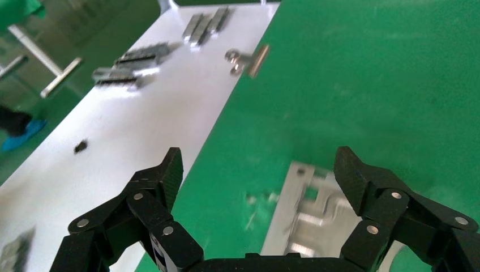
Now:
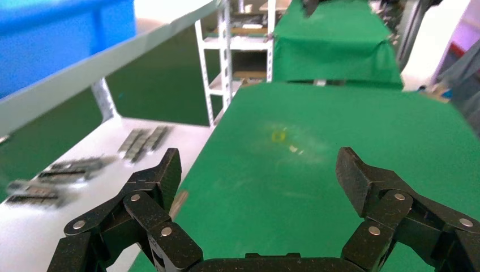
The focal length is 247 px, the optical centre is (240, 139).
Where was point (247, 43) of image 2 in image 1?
out of view
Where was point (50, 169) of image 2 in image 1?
[124, 56]
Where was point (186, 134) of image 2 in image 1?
[249, 12]
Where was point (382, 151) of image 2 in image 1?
out of view
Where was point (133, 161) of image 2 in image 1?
[199, 43]
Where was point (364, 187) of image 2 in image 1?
on the gripper
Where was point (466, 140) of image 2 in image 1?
out of view
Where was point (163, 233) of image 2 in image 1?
on the gripper
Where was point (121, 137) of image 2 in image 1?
[182, 24]
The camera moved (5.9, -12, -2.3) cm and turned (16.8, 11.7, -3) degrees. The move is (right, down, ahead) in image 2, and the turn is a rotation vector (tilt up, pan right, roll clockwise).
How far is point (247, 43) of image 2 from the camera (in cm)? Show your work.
Match in image 1: out of view, so can't triangulate
Depth by eye ≈ 135.9 cm
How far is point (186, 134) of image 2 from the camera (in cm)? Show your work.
Match in image 1: (249, 12)
Lens distortion: small
Without the rotation = (249, 12) rotated by (-16.8, -11.7, 3) degrees = (204, 92)
Shift in y = 92 - 134 = -42 px
Pixels from centre = 92 - 139 = -47 px
Depth = (focal length · move down - pixels from centre · move ahead) / shift = (247 · (-12) - (-47) · (-2.3)) / (-42) = (-2964 - 108.1) / (-42) = -3072.1 / (-42) = 73.1 cm
